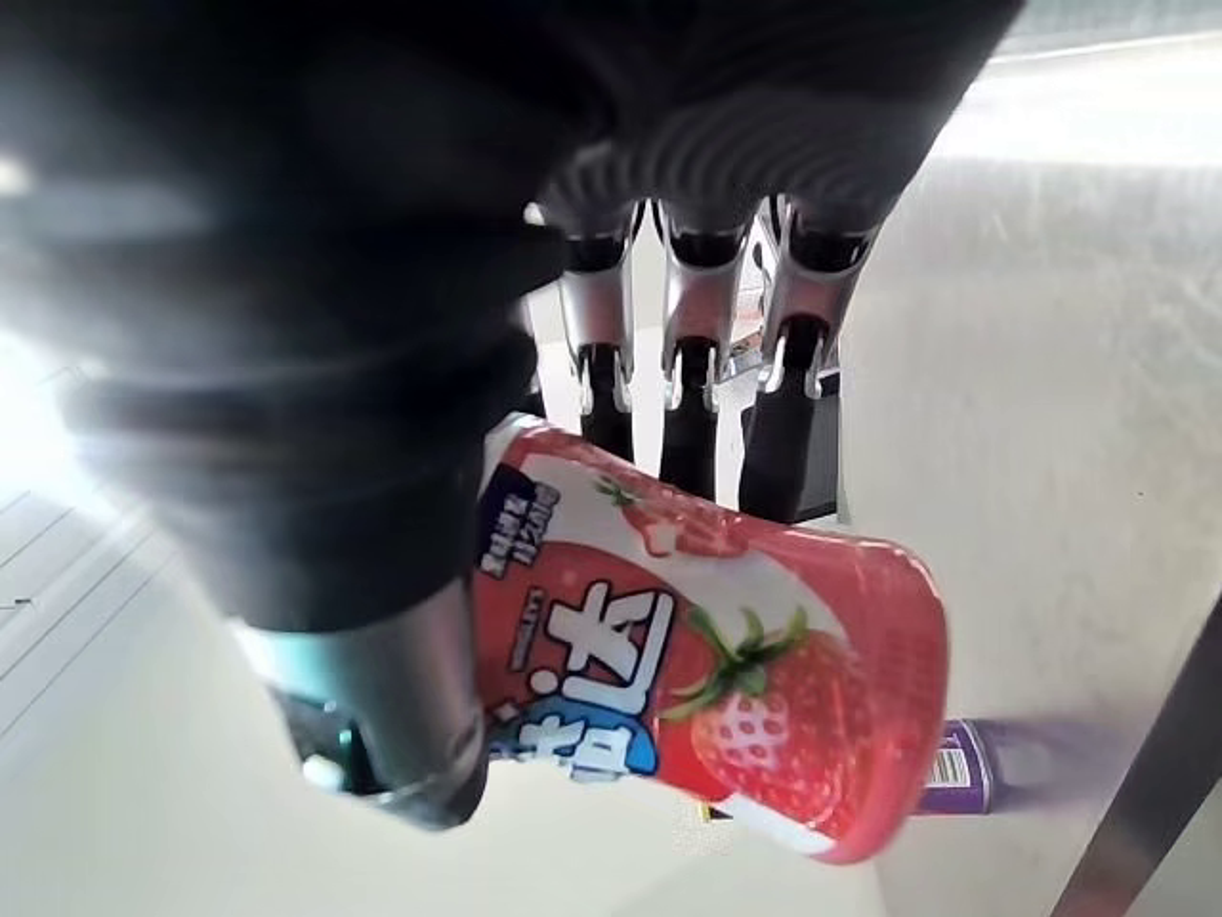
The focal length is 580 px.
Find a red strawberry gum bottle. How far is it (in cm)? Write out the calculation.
Pixel: (749, 663)
Opposite edges: (653, 777), (737, 514)
Apparent span = √((737 − 653)² + (777 − 514)²) = 276 px
Physical span ≈ 4.8 cm
Depth = focal length × physical span / apparent span = 580 × 4.8 / 276 = 10.1 cm
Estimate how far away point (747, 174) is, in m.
0.075
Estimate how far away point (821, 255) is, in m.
0.118
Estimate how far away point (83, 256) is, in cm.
4.4
